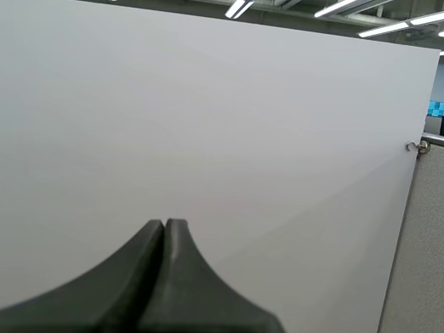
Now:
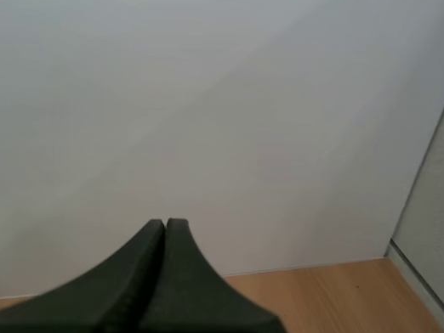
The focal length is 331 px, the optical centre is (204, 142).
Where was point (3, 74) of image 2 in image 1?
[47, 250]
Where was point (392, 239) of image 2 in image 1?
out of view
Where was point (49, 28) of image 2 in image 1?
[88, 224]
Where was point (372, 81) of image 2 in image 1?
[322, 285]
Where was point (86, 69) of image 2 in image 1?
[106, 253]
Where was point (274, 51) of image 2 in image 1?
[245, 255]
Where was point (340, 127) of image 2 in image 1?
[298, 318]
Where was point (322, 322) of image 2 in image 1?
out of view
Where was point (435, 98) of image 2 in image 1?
[375, 303]
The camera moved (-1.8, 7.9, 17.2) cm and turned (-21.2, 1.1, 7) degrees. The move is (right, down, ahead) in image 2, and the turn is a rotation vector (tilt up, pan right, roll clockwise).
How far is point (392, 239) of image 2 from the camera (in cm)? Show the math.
In image 1: out of view, so can't triangulate
Estimated depth ≈ 62.2 cm
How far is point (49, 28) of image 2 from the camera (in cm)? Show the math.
In image 1: (88, 224)
Lens distortion: small
With the camera's turn undone = (88, 224) rotated by (21.2, -1.1, -7) degrees = (87, 114)
Shift in y = 114 - 28 = 86 px
Pixels from centre = 114 - 142 = -28 px
Depth = (focal length · move down - pixels from centre · move ahead) / shift = (331 · 7.9 - (-28) · 17.2) / 86 = (2614.9 - (-481.6)) / 86 = 3096.5 / 86 = 36.0 cm
